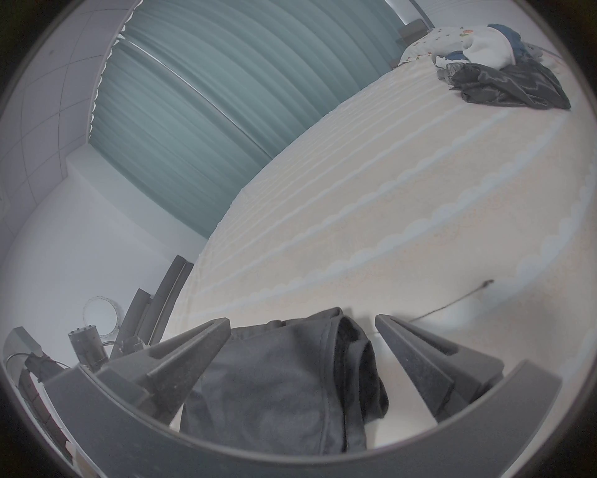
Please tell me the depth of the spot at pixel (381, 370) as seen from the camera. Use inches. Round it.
3 inches
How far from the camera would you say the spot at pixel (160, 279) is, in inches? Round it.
70 inches
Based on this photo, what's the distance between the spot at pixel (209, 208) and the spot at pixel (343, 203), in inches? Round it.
81 inches
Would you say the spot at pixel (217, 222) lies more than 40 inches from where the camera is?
yes
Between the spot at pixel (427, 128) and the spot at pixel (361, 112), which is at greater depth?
the spot at pixel (361, 112)
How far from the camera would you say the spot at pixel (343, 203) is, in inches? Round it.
9 inches
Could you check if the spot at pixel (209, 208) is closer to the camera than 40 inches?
no
